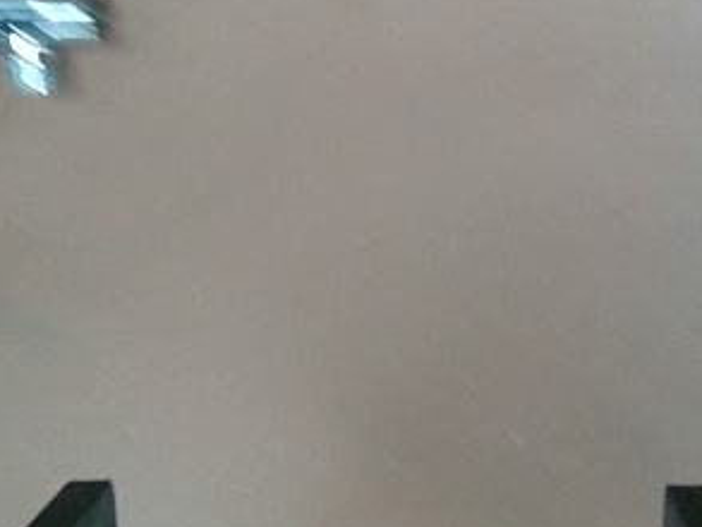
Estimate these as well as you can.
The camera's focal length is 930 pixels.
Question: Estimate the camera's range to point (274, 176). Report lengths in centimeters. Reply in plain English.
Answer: Point (274, 176) is at a depth of 37.6 cm.

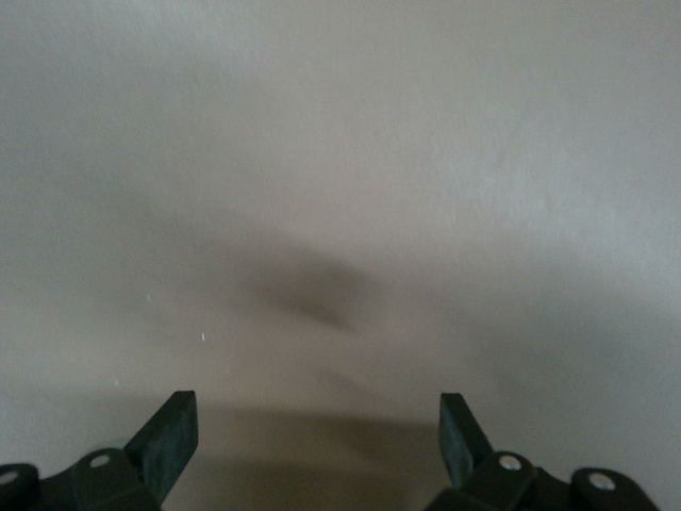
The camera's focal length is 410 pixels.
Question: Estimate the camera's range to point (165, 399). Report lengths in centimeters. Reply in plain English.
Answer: Point (165, 399) is at a depth of 23.6 cm.

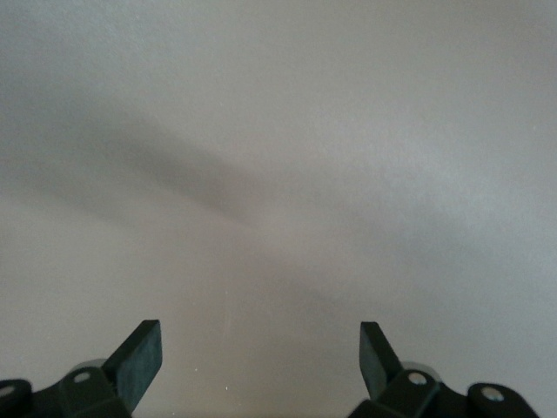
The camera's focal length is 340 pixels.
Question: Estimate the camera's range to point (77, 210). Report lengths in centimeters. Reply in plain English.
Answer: Point (77, 210) is at a depth of 25.7 cm.

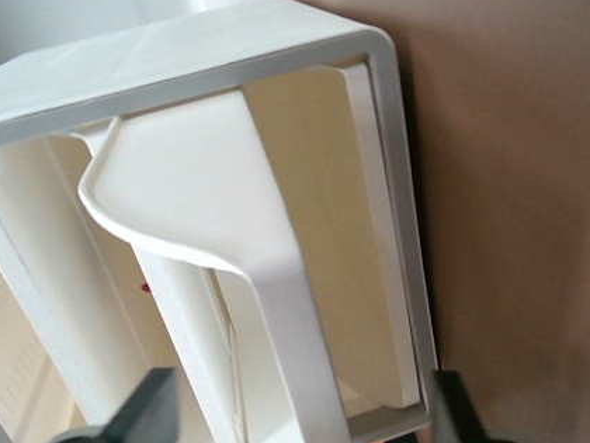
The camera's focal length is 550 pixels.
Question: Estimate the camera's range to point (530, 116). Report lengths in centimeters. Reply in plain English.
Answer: Point (530, 116) is at a depth of 17.4 cm.

